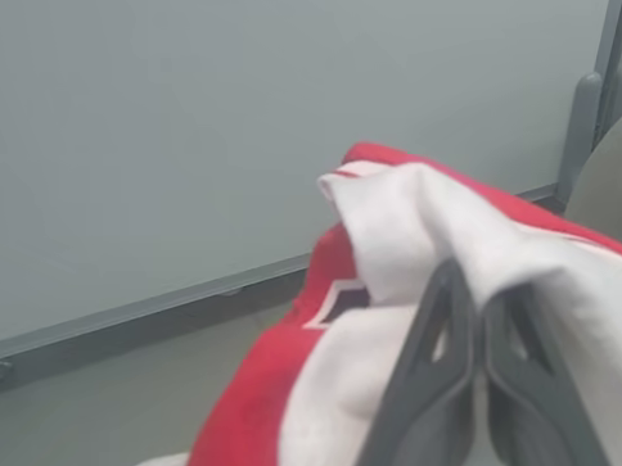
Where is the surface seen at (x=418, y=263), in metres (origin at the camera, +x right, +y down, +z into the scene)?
(0.017, 0.005, 0.103)

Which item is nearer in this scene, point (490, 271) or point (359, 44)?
point (490, 271)

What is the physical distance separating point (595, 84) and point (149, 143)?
54.4cm

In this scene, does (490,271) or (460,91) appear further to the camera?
(460,91)

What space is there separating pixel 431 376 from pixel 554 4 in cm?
71.7

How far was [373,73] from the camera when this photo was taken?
647 mm

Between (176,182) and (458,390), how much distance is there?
58.3 centimetres

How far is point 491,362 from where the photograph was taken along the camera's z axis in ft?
0.250

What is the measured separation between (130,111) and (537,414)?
0.556m

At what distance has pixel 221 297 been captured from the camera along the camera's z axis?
0.812 m

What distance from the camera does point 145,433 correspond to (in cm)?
65.8

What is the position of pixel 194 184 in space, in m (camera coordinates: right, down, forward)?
(-0.104, -0.046, 0.643)

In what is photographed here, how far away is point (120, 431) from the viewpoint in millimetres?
664

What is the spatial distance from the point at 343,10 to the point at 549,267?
0.559 m

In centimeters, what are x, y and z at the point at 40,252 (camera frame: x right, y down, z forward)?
(-22.8, 1.7, 62.5)

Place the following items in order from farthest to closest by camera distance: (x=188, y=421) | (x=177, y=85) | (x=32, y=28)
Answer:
(x=188, y=421) > (x=177, y=85) > (x=32, y=28)

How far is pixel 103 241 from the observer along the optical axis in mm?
642

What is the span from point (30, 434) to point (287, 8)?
1.523 ft

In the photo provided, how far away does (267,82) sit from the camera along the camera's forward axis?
612mm

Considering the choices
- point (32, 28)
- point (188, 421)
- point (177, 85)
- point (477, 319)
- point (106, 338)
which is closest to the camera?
point (477, 319)

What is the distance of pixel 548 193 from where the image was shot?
33.83 inches

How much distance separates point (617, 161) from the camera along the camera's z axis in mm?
473

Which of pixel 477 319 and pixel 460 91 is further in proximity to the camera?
pixel 460 91
